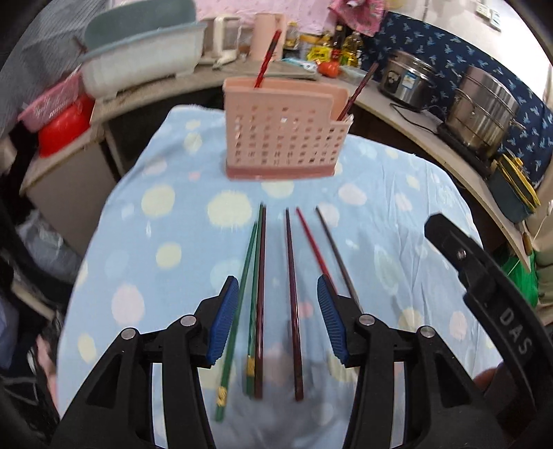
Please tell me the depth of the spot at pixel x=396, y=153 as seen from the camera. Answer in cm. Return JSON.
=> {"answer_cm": 42.2}
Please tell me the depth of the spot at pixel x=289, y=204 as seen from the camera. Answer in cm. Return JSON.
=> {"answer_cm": 30.2}
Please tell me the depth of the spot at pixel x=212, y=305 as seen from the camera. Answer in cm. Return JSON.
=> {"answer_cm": 8.9}
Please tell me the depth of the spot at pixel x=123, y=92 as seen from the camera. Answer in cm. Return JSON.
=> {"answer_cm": 42.3}
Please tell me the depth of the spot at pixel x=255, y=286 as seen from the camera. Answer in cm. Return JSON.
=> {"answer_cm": 22.5}
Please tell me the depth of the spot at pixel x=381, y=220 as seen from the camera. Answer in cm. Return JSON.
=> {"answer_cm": 30.4}
